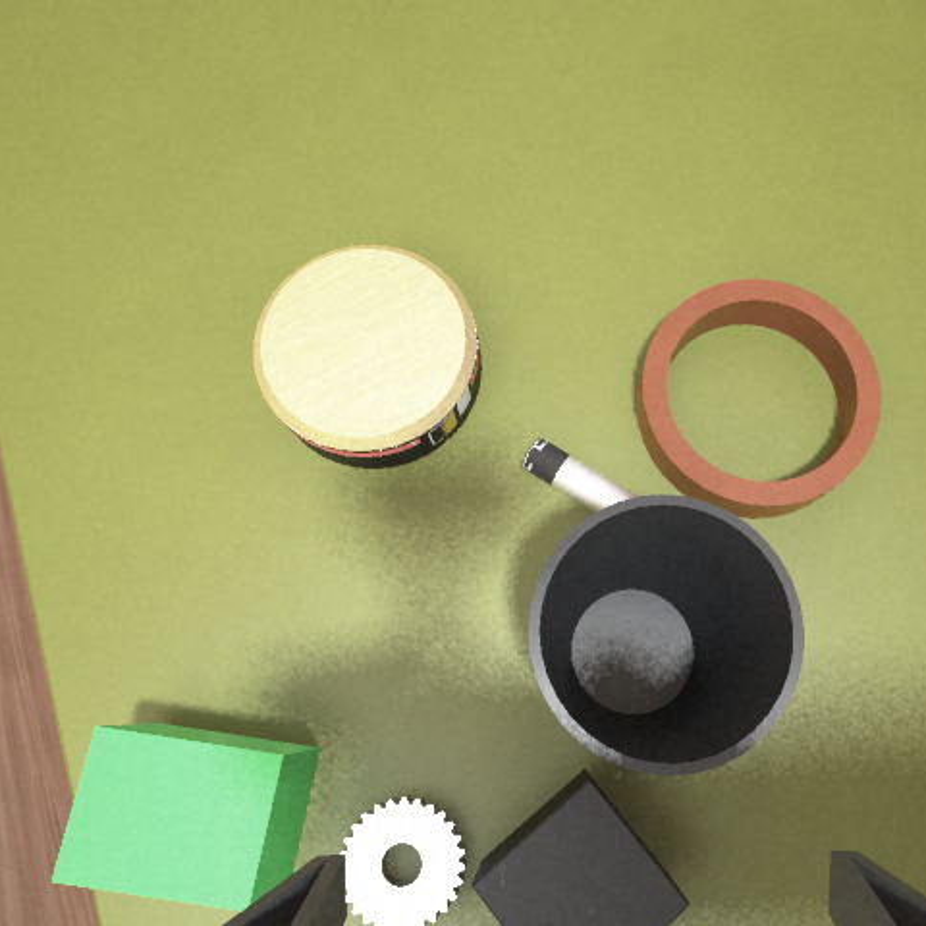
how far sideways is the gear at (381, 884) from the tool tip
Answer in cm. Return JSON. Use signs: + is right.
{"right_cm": -6.7}
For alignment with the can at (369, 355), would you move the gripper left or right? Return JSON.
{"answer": "left"}
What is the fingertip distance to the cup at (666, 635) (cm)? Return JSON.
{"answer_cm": 22.7}
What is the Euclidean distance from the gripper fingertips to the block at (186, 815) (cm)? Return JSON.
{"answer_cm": 21.1}
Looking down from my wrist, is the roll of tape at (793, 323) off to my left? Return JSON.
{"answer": false}
